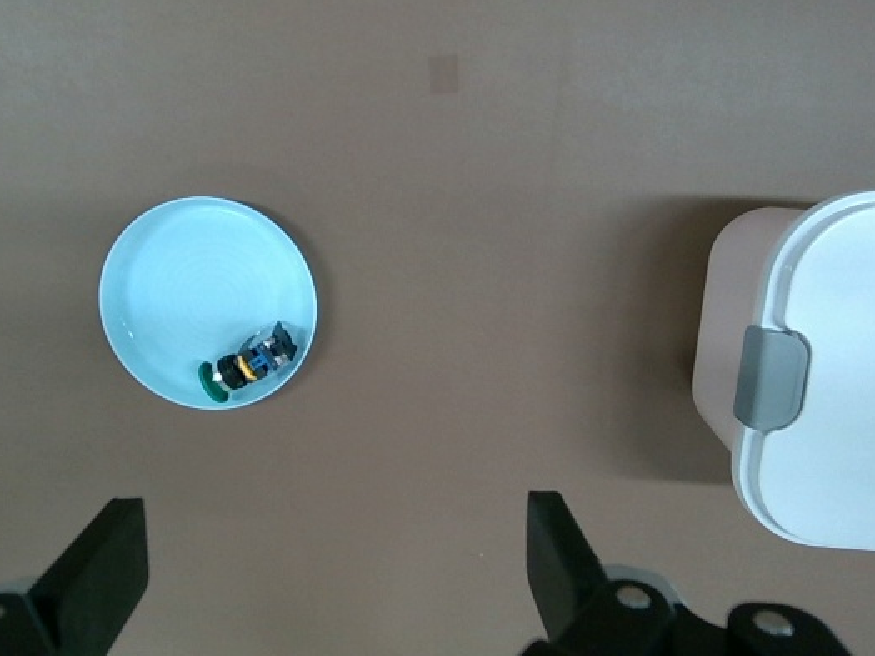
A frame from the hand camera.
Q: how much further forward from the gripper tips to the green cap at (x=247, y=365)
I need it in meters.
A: 0.358 m
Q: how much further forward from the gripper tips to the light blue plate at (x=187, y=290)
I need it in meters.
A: 0.394 m
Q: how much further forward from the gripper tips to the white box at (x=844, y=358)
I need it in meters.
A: 0.223 m
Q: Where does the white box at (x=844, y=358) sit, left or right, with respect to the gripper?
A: right
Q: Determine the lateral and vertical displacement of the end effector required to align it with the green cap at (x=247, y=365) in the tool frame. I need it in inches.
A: 3.9 in to the left, then 2.1 in down
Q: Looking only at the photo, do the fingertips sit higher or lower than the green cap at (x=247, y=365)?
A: lower
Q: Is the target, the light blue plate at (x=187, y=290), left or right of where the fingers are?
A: left
